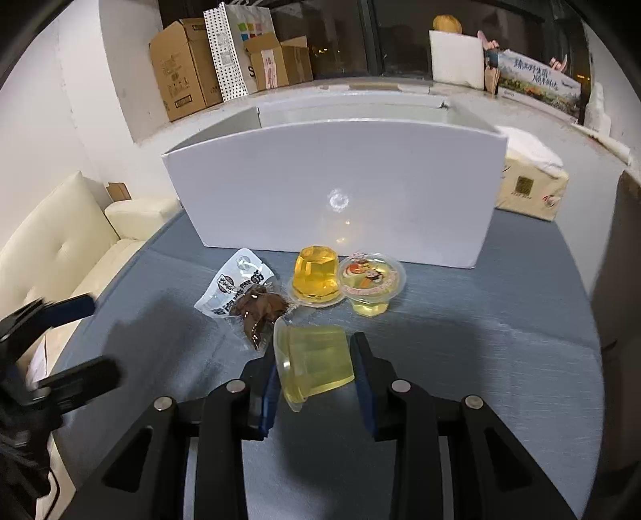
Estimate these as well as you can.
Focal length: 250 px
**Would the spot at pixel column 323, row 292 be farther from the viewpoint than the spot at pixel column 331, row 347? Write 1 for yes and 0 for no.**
1

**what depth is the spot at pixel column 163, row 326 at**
The depth is 19.3 centimeters.

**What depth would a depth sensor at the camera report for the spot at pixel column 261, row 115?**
Maybe 31.9 centimeters.

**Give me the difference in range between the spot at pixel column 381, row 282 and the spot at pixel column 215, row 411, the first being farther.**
Looks like 9.1 centimeters.

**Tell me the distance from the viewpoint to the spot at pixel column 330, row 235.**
I'd say 20.5 centimeters.

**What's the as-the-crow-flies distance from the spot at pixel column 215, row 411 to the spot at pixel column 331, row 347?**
It's about 6.4 centimeters.

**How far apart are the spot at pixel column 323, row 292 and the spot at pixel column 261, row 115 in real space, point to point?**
Best guess: 31.2 centimeters.

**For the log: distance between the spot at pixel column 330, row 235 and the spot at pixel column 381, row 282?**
About 6.9 centimeters, straight-line.

